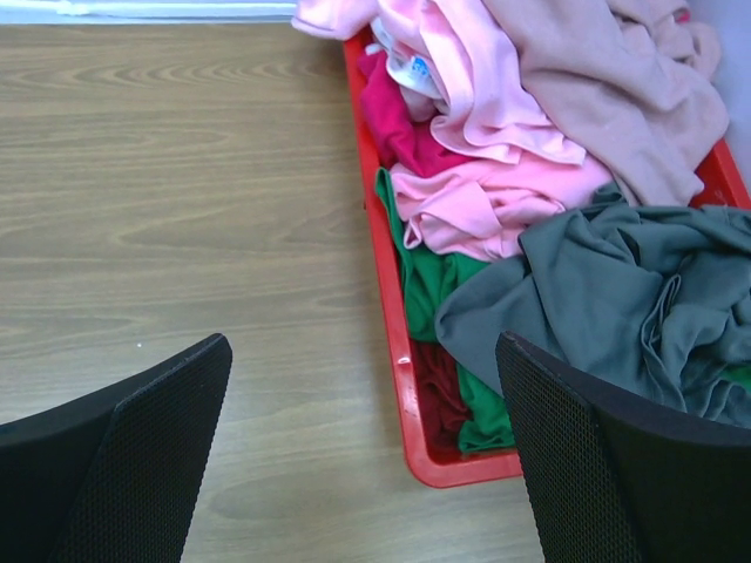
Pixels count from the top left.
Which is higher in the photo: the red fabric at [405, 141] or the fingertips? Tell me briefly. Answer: In the photo, the red fabric at [405, 141] appears higher than the fingertips.
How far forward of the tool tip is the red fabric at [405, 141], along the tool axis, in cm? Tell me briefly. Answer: Approx. 20.3 cm.
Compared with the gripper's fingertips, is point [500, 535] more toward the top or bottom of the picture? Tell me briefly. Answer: Point [500, 535] is closer to the bottom edge than the gripper's fingertips.
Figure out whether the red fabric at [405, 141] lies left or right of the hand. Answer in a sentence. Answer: Pretty sure it's right.
